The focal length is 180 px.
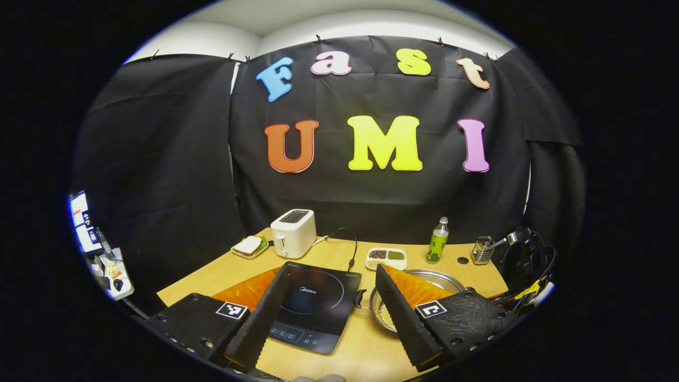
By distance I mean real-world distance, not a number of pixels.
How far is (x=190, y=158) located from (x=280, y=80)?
69.3 cm

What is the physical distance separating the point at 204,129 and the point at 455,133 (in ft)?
4.28

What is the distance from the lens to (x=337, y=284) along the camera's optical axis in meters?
0.42

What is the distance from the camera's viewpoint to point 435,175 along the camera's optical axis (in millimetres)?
712

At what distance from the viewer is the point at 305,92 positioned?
757mm

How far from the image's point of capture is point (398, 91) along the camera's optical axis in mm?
668

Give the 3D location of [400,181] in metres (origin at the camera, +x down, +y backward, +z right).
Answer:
(-0.048, -0.755, 0.275)

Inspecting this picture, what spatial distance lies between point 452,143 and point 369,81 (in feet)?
1.70

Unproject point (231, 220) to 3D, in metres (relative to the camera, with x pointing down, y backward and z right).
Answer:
(0.198, -0.889, -0.645)

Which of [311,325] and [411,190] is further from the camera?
[411,190]

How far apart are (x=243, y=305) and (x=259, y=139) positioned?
3.183 ft

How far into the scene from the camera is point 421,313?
0.195 feet

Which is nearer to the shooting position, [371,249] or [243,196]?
[371,249]

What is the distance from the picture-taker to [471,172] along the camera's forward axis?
66.4 cm

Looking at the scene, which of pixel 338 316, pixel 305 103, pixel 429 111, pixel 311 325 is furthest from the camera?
pixel 305 103

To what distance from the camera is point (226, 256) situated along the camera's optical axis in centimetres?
56.3

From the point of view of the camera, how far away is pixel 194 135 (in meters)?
0.65
